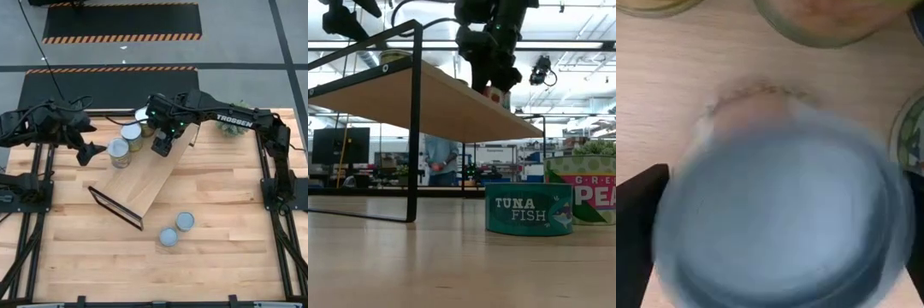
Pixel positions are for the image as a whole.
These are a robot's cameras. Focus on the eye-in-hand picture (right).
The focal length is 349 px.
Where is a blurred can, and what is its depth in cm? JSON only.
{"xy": [783, 211], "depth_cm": 8.8}
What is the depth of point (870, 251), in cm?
8.9
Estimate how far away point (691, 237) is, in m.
0.085
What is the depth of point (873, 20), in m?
0.104
